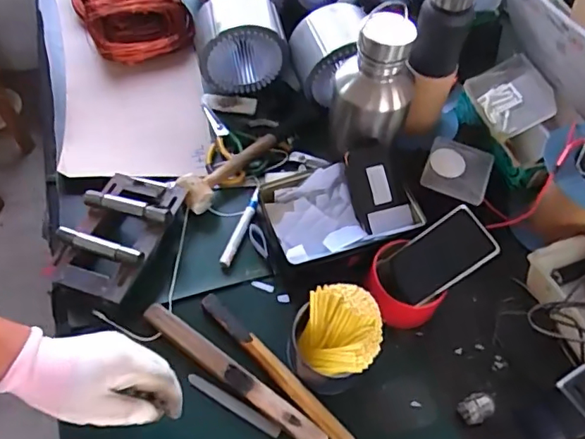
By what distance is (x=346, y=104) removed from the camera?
0.797m

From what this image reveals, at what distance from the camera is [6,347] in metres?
0.440

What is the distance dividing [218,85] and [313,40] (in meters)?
0.186

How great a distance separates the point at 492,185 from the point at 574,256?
0.161m

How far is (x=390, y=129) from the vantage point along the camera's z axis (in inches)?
31.05

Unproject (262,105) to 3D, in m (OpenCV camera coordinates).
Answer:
(-0.055, -0.206, 0.929)

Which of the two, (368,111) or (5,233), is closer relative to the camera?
(368,111)

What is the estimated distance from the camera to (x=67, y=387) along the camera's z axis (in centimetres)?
44.9

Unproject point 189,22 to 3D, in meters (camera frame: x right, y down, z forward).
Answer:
(-0.206, -0.394, 1.013)

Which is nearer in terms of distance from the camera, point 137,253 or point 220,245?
point 137,253

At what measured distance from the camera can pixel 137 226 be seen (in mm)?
775

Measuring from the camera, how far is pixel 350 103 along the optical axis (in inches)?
31.05

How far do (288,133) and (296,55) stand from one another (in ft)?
0.515

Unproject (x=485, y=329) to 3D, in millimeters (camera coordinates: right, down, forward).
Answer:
(262, 148, 744)

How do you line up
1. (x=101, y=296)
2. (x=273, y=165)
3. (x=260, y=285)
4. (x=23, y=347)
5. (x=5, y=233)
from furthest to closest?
(x=5, y=233) > (x=273, y=165) > (x=260, y=285) > (x=101, y=296) > (x=23, y=347)

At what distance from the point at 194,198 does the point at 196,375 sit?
251mm

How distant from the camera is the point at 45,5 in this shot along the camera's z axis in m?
1.087

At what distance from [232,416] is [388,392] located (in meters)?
0.200

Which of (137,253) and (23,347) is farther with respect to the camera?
(137,253)

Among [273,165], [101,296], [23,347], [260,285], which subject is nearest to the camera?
[23,347]

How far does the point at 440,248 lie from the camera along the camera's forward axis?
718 millimetres

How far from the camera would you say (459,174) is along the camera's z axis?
0.846 m

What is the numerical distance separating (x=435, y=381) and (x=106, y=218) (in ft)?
1.698
